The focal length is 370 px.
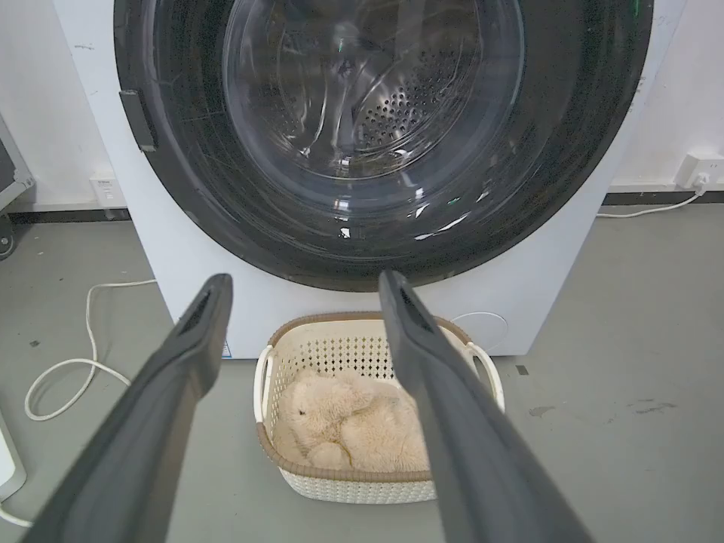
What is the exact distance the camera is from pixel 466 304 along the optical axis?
23.31 inches

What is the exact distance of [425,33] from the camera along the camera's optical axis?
1.266 ft

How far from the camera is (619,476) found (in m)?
0.57

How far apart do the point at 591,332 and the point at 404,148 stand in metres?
0.58

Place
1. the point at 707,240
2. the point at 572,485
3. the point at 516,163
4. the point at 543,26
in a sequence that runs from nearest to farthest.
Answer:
the point at 543,26
the point at 516,163
the point at 572,485
the point at 707,240

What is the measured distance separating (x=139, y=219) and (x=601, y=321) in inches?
34.31

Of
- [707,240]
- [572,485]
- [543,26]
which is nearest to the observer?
[543,26]

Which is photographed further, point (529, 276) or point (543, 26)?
point (529, 276)

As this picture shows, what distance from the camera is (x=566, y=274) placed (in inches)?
22.29

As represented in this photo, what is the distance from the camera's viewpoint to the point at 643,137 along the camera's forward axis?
3.365ft

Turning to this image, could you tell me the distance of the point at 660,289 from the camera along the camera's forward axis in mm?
883

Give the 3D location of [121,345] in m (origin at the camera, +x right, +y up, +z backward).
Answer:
(-0.500, -0.155, -0.710)

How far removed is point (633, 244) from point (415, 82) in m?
0.88

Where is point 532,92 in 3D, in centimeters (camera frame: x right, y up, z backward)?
(17.1, 18.1, -38.6)

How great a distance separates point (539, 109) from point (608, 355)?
0.56m

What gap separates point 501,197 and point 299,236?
0.24m

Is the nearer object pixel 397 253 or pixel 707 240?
pixel 397 253

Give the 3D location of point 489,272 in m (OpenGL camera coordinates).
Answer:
(0.180, -0.002, -0.553)

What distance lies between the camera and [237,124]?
0.40 metres

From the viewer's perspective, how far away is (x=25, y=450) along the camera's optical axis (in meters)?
0.54

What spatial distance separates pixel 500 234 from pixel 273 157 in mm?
287

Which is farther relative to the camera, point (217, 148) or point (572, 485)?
point (572, 485)

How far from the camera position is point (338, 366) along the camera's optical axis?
0.62 metres
